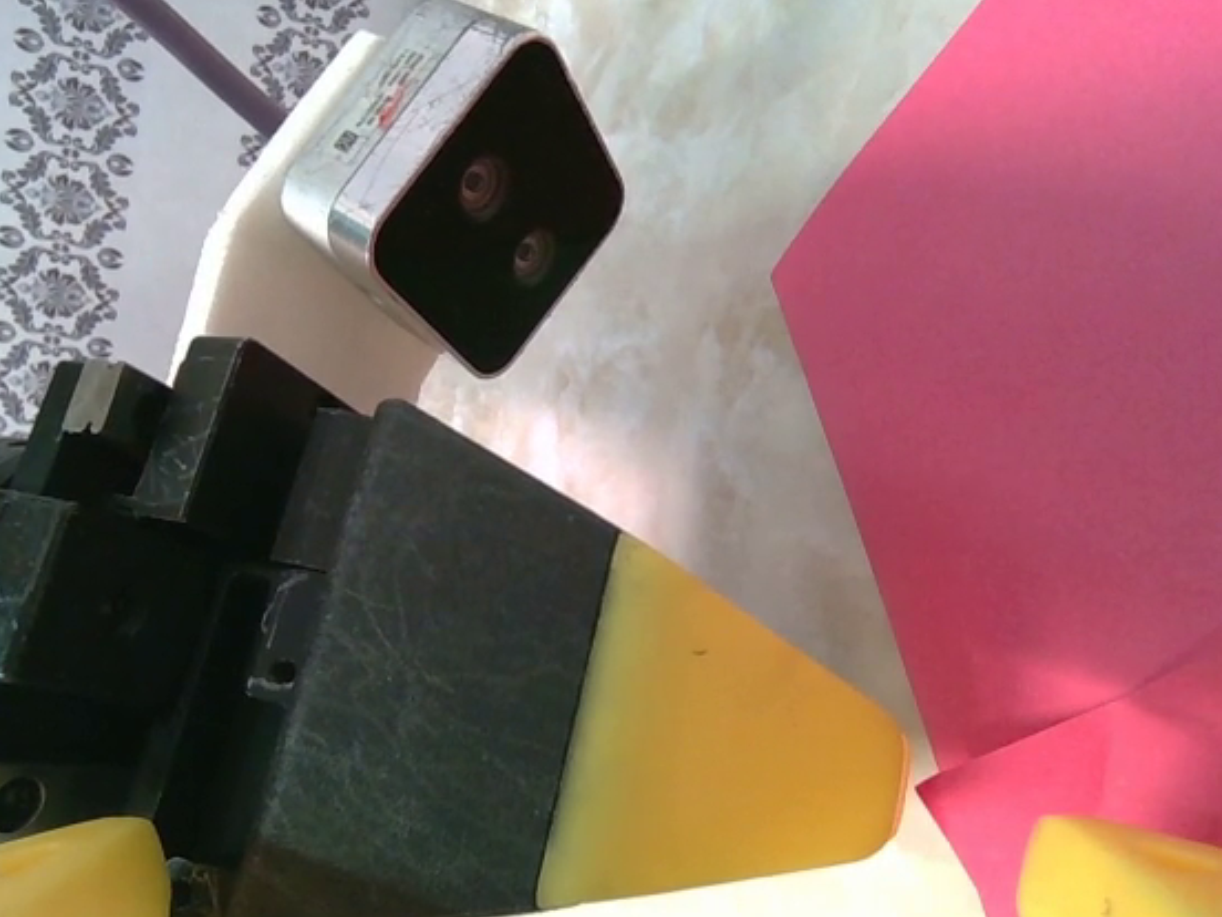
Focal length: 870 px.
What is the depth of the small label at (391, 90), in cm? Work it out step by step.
Physical span ≈ 1.8 cm
Opposite edges: (337, 158), (423, 51)
Span in the image = √((423 − 337)² + (158 − 51)²) = 137 px
Depth = focal length × physical span ÷ span in the image = 870 × 1.8 ÷ 137 = 11.4 cm
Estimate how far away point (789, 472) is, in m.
0.171
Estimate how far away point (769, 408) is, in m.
0.180
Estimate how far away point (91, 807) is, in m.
0.090
